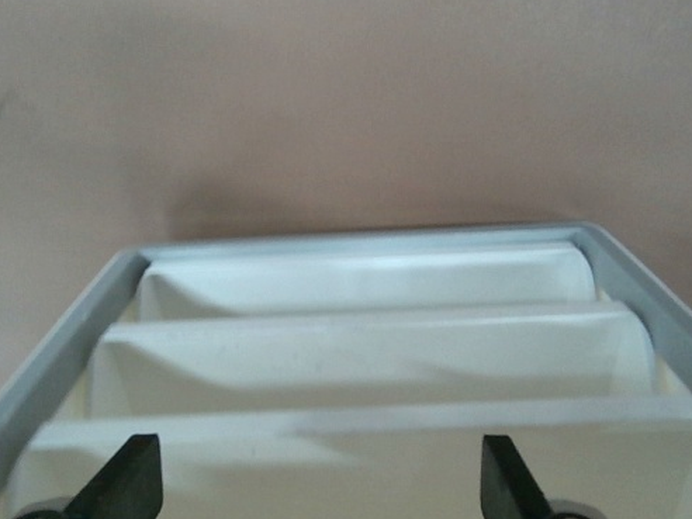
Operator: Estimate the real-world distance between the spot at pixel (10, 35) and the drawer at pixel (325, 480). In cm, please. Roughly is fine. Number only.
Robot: 28
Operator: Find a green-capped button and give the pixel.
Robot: not in view
